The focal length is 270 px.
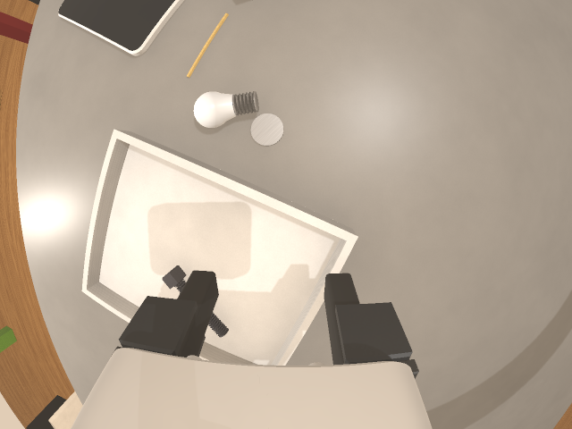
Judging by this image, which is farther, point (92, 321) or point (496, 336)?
point (92, 321)

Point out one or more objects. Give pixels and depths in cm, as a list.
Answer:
- bolt [179,281]: 17.6 cm
- bulb [223,107]: 15.1 cm
- coin [267,129]: 16.9 cm
- tray [214,235]: 18.3 cm

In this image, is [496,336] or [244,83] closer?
[244,83]

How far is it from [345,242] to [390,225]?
0.132 ft

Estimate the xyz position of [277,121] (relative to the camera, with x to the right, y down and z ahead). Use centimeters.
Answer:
(-0.5, -6.0, 16.8)

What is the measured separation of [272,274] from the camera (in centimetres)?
18.6

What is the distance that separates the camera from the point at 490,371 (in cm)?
19.7

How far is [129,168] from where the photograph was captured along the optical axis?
0.586 ft

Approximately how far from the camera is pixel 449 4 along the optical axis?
0.469 ft

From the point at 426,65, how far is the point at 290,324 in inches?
8.40

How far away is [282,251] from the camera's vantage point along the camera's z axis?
182 mm

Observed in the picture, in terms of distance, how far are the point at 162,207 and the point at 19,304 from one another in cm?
247.7

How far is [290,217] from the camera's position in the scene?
17.8cm

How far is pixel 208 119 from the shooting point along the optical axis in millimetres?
152

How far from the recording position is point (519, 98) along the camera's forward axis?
0.152 m

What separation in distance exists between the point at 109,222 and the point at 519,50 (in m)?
0.375

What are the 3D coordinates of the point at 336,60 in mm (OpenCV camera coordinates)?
(34, -103, 160)
